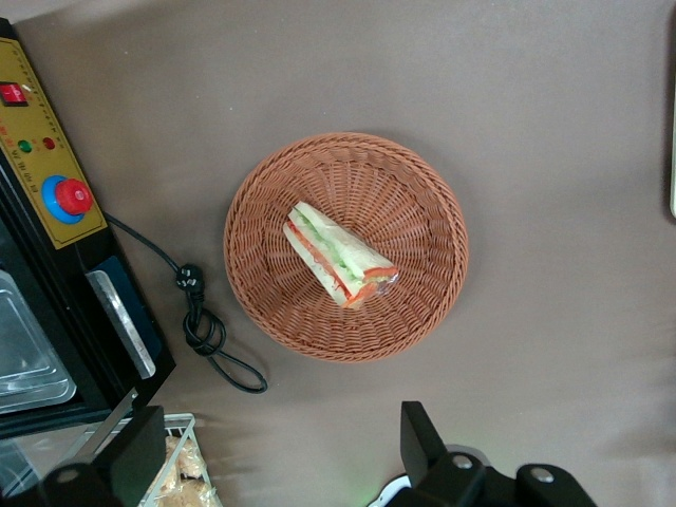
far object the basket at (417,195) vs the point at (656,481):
point at (656,481)
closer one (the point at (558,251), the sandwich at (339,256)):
sandwich at (339,256)
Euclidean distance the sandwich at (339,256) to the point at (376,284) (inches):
2.0
